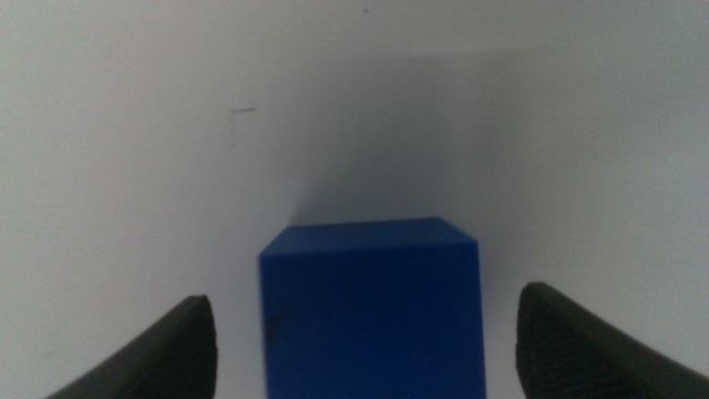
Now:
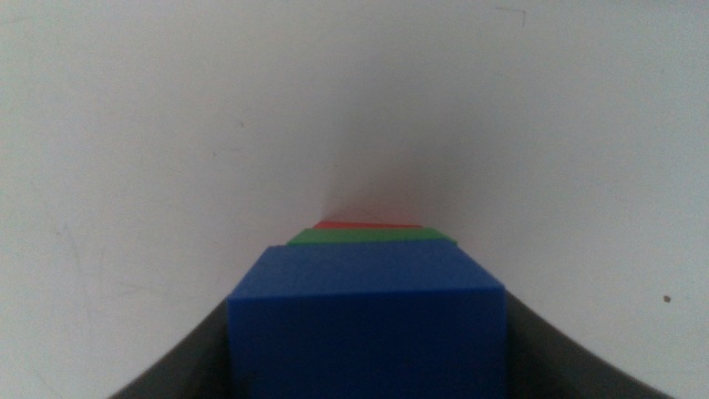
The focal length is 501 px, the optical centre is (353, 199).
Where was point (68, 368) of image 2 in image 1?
out of view
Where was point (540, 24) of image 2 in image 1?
out of view
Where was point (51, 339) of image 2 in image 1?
out of view
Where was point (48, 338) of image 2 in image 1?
out of view
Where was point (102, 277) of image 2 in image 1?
out of view
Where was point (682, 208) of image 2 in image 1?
out of view
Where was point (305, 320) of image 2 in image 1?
moved
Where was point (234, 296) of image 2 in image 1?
on the gripper
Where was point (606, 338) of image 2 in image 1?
out of view
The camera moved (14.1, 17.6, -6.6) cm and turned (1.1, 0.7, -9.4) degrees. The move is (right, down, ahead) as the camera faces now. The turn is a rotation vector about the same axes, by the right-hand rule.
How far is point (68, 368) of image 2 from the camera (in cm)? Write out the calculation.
In image 1: out of view, so can't triangulate
Depth ≈ 24.4 cm
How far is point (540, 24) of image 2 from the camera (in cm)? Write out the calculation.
In image 1: out of view, so can't triangulate
Depth ≈ 25.0 cm
